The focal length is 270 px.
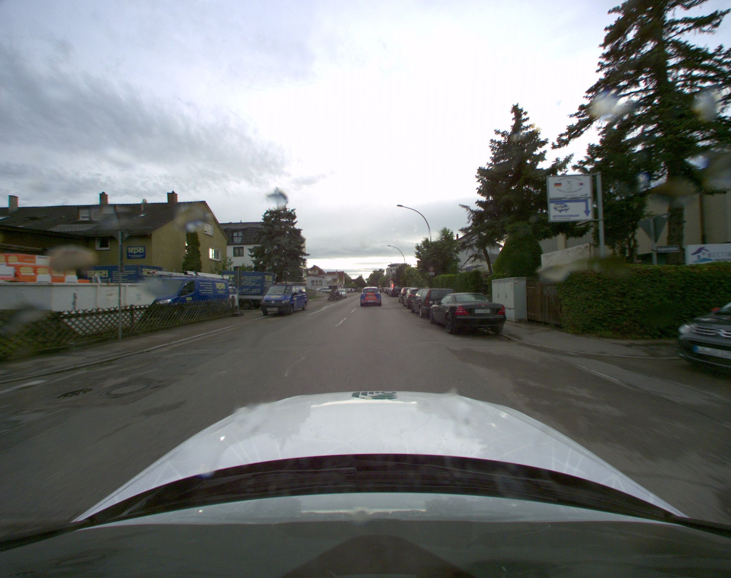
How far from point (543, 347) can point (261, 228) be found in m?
30.4

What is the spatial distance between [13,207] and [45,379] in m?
38.4

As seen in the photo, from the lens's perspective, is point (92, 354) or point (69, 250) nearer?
point (92, 354)

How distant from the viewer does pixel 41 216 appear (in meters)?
26.6

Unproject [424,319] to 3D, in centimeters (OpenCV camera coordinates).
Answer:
(234, 137, 1190)

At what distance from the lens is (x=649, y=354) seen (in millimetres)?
5687

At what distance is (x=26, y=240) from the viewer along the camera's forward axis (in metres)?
18.2

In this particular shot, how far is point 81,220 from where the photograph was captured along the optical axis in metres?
24.7

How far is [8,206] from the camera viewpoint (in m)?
27.6

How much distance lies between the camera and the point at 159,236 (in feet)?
75.7

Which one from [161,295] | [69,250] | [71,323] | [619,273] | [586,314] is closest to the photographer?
[619,273]

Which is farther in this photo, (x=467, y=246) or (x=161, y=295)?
(x=467, y=246)

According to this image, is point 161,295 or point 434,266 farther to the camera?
point 434,266

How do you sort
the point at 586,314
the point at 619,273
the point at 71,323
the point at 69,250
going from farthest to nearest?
the point at 69,250, the point at 71,323, the point at 586,314, the point at 619,273

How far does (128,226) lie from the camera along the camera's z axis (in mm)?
23077

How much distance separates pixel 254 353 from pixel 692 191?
56.6 ft

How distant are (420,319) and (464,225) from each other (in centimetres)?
1166

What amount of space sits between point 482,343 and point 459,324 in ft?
4.20

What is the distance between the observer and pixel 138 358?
22.8ft

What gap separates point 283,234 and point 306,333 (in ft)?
77.3

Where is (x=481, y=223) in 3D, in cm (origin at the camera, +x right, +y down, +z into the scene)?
(683, -388, 1687)

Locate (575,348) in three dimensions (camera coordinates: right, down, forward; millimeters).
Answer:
(4748, 1397, 6349)

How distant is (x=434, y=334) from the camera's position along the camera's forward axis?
27.1ft
